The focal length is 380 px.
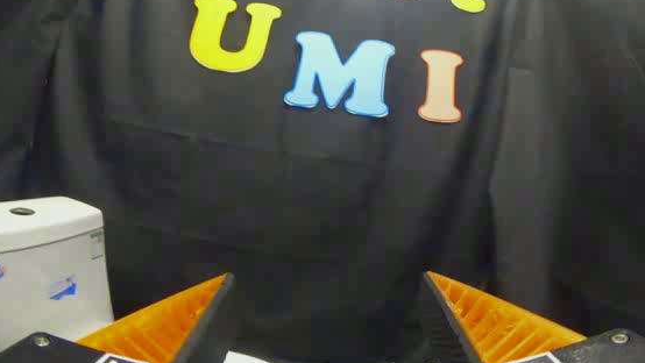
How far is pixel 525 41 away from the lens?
3.988 feet

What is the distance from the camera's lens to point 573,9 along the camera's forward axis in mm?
967

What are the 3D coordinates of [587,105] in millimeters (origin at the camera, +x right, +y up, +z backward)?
(795, 220, -899)

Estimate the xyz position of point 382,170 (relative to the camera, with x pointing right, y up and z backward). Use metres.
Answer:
(0.215, 0.043, -1.342)

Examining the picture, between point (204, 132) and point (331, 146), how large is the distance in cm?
45.1

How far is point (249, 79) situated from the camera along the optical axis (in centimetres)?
126.9

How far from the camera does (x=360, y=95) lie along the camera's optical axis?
1.304m

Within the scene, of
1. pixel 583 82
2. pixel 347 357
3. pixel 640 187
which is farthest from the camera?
pixel 347 357

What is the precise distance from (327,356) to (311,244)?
588mm

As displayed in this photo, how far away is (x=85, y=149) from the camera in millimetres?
1186

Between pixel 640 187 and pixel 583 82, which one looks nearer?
pixel 640 187

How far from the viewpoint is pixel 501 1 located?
1303 millimetres

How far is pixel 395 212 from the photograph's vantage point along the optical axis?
4.401 feet

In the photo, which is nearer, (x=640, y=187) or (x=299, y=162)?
(x=640, y=187)

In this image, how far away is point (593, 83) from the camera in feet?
2.880

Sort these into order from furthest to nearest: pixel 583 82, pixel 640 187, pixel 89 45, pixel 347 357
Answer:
1. pixel 347 357
2. pixel 89 45
3. pixel 583 82
4. pixel 640 187

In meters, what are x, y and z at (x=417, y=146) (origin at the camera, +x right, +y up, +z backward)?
(0.344, 0.142, -1.330)

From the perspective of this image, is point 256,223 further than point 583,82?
Yes

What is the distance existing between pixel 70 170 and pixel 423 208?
131.2 centimetres

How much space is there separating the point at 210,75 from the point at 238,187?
472mm

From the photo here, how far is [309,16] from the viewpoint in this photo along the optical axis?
4.199ft

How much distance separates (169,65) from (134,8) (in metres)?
0.319

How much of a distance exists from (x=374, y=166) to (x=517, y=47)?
2.622 ft
